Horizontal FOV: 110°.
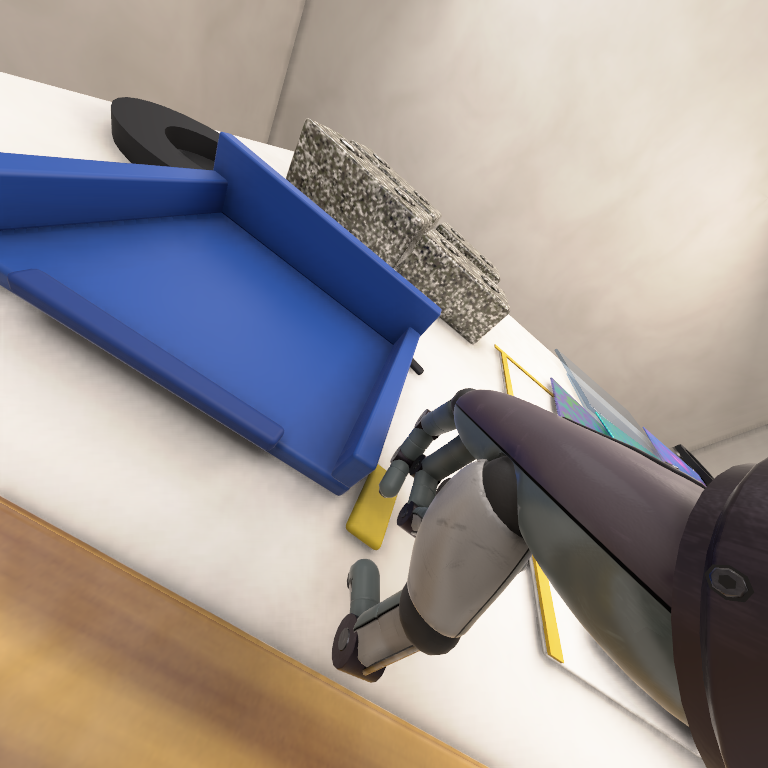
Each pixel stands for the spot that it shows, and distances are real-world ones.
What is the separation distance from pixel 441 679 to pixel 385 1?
2375 mm

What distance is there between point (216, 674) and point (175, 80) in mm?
1952

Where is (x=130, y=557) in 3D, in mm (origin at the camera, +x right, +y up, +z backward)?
(-117, -80, -124)

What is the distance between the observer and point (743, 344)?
5.491 feet

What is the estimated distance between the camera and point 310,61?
1.52m

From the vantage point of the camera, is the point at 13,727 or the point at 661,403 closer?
the point at 13,727

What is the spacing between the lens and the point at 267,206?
284 mm

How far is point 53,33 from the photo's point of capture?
82.6 cm

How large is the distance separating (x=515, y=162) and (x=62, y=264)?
6.612 feet

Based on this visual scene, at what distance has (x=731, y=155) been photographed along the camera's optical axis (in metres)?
1.29

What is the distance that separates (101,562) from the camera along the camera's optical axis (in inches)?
4.21

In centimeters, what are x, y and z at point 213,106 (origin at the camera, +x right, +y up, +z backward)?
(-86.0, 139.9, -135.7)

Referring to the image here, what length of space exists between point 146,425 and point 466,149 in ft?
6.68

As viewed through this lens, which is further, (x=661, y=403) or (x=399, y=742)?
(x=661, y=403)

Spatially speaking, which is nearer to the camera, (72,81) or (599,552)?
(599,552)

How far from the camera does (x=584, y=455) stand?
0.06 m

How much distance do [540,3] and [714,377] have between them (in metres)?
2.34

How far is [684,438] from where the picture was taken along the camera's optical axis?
6.867ft

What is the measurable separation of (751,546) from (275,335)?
0.25 meters

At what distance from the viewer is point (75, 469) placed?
131mm

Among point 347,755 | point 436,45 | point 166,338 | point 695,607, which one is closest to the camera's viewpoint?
point 695,607

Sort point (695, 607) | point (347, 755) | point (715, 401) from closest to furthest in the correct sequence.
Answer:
point (695, 607) < point (347, 755) < point (715, 401)

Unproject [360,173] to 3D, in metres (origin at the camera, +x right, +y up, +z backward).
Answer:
(-0.041, 0.366, -0.468)
